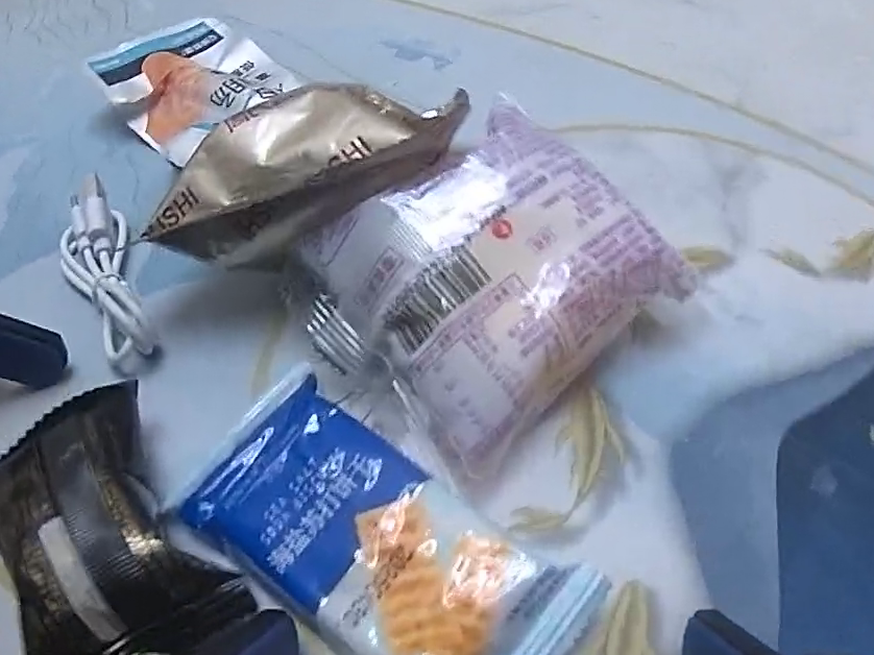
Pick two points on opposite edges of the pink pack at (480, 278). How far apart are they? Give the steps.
True size ~ 6.2 cm
Edge pixels: (402, 189), (572, 384)
Size in pixels = sqrt((572 - 402)**2 + (384 - 189)**2) = 259 px
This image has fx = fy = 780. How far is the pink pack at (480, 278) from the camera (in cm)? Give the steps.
Distance = focal length * true size / size in pixels = 780 * 6.2 / 259 = 18.7 cm
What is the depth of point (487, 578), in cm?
15.3
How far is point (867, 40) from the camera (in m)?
0.339
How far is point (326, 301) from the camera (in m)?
0.189
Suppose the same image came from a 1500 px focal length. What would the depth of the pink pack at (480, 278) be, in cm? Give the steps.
Distance = focal length * true size / size in pixels = 1500 * 6.2 / 259 = 35.9 cm
